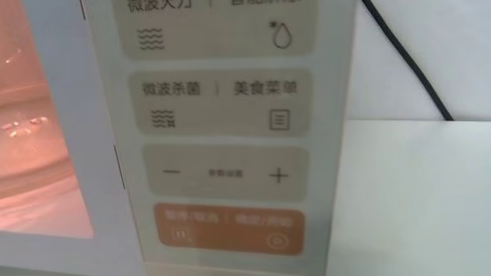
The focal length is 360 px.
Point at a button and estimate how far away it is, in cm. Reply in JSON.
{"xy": [199, 171], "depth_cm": 13.0}
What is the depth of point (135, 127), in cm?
12.6
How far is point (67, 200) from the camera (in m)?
0.240
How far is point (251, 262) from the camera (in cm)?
14.9
